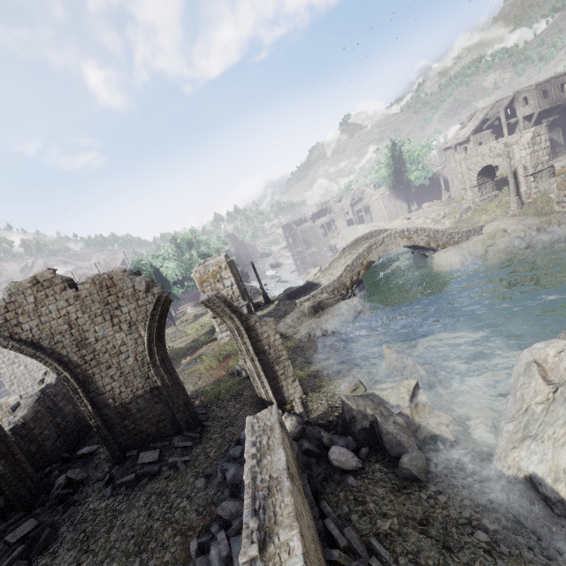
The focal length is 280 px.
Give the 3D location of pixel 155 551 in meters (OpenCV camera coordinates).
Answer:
(-3.12, 6.56, 6.91)

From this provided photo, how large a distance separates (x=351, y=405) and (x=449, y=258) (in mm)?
21073

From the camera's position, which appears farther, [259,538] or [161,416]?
[161,416]

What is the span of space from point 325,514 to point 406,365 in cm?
841

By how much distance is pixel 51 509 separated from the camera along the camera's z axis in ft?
31.7

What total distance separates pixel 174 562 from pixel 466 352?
13968 millimetres

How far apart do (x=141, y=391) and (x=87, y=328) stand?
117 inches

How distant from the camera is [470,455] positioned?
26.8 ft

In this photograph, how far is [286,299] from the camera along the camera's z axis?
2880cm

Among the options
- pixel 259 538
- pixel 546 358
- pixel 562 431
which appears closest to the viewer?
pixel 259 538

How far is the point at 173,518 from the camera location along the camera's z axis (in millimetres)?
7695

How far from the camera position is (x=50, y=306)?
9.41 metres

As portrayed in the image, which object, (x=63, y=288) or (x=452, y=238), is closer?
(x=63, y=288)

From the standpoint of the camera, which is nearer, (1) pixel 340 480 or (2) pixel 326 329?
(1) pixel 340 480

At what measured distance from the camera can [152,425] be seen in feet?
35.4

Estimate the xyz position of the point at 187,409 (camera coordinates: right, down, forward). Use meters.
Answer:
(-3.77, 4.95, 11.12)

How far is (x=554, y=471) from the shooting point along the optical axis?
609 centimetres

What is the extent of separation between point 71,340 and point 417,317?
1939cm

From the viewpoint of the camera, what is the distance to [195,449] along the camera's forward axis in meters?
10.3

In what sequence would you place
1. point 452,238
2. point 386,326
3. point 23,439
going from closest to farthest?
point 23,439 → point 386,326 → point 452,238

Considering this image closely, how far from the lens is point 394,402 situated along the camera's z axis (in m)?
10.7

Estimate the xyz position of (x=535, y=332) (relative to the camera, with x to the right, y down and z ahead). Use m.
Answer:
(12.46, 2.46, 13.96)

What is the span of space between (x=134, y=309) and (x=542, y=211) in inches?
1262
